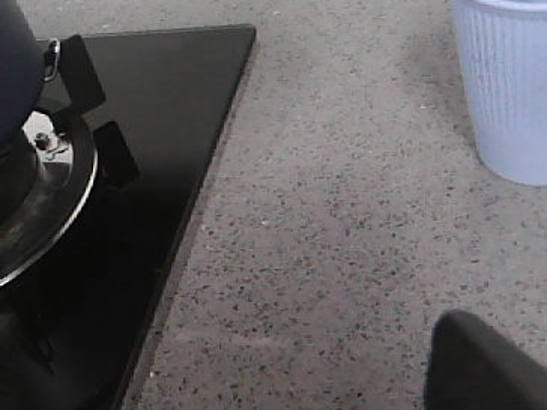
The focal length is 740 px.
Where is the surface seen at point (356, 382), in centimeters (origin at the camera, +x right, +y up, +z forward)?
(3.3, -7.1, 30.7)

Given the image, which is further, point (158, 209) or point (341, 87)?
point (341, 87)

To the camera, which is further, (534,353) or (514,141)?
(514,141)

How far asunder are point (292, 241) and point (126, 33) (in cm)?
23.6

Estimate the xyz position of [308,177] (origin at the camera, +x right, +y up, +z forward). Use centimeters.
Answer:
(1.9, 1.4, 39.5)

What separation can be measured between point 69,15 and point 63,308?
299 millimetres

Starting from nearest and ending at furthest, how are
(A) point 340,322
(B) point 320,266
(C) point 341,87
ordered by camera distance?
1. (A) point 340,322
2. (B) point 320,266
3. (C) point 341,87

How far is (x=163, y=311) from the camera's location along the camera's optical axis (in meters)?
0.35

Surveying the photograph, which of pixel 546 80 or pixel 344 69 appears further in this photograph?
pixel 344 69

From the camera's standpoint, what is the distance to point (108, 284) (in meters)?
0.36

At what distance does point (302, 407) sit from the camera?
303mm

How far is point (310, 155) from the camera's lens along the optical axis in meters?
0.41

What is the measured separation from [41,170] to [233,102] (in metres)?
0.12

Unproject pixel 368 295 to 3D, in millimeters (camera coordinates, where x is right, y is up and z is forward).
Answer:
(42, -40, 335)

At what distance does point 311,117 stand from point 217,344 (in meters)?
0.16

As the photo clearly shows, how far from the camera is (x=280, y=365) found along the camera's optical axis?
0.32 m

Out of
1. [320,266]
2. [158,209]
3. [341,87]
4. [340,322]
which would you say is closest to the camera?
[340,322]

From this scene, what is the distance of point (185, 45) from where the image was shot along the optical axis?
1.626 ft

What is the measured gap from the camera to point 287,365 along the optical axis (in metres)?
0.32

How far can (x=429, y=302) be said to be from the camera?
32.7 centimetres

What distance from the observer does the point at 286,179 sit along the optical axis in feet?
1.31

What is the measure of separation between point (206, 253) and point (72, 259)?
6.9 cm

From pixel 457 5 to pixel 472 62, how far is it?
2.8cm
